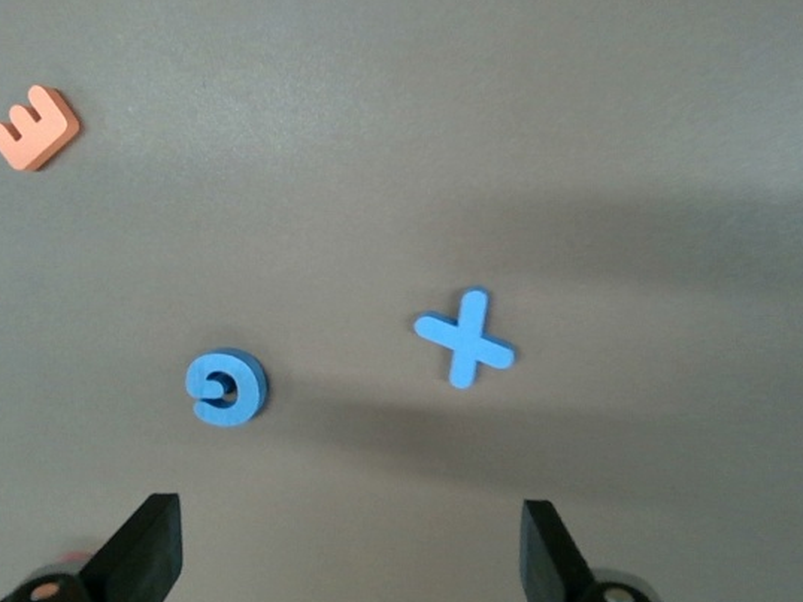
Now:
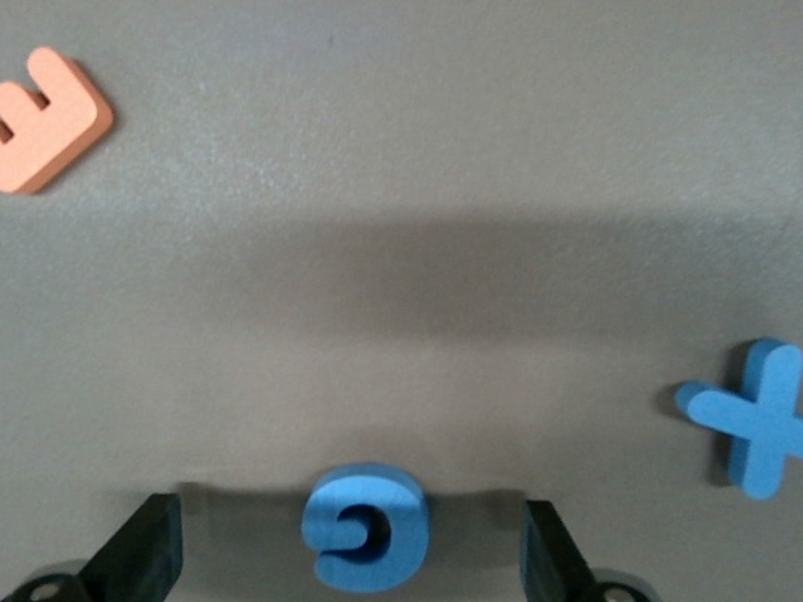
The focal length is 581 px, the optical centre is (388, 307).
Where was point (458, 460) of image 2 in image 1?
[284, 351]
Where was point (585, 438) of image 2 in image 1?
[362, 343]
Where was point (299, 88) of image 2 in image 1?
[187, 112]
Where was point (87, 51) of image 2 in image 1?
[63, 85]
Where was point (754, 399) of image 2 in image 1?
[456, 324]
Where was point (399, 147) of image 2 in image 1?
[246, 151]
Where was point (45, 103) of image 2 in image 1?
[38, 118]
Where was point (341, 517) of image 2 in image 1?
[208, 378]
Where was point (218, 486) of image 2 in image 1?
[142, 355]
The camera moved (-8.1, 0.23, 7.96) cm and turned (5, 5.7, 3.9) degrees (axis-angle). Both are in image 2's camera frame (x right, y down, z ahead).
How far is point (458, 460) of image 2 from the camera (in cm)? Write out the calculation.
In image 1: (284, 351)
Lens distortion: small
With the camera's turn undone = (284, 351) rotated by (-5, -5.7, -3.9) degrees = (227, 413)
Parallax in x = 227 - 458 = -231 px
Pixels from centre = 227 - 388 = -161 px
Depth = (focal length * move right - pixels from centre * move ahead) / parallax = (581 * (-8.1) - (-161) * 7.96) / (-231) = (-4706.1 - (-1281.56)) / (-231) = -3424.54 / (-231) = 14.8 cm
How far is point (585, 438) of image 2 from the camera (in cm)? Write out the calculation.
In image 1: (362, 343)
Lens distortion: small
With the camera's turn undone = (362, 343) rotated by (-5, -5.7, -3.9) degrees = (307, 399)
Parallax in x = 307 - 585 = -278 px
Pixels from centre = 307 - 388 = -81 px
Depth = (focal length * move right - pixels from centre * move ahead) / parallax = (581 * (-8.1) - (-81) * 7.96) / (-278) = (-4706.1 - (-644.76)) / (-278) = -4061.34 / (-278) = 14.6 cm
